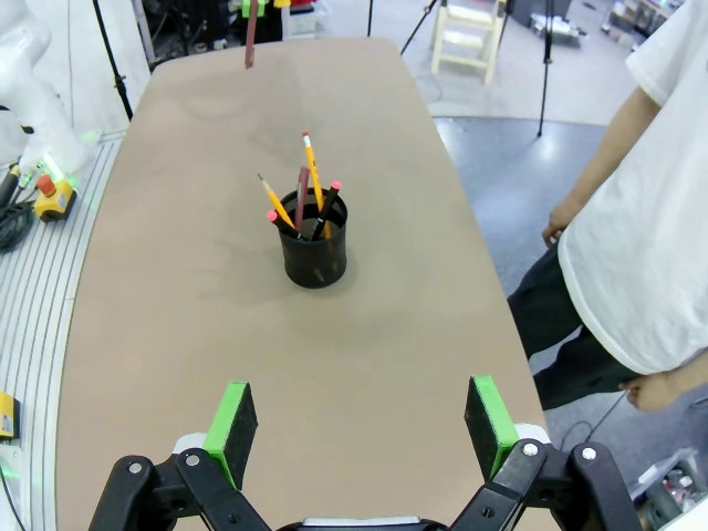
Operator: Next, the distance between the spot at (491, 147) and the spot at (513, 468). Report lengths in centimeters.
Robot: Around 232.2 cm.
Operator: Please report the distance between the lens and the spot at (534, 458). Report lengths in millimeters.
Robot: Around 96 mm.
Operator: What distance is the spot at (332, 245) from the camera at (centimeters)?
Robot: Around 44.5 cm.
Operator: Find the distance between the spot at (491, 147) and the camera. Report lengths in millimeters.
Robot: Around 2141 mm.
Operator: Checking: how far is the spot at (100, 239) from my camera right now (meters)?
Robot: Around 0.542 m.
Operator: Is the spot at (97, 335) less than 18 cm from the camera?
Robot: No.
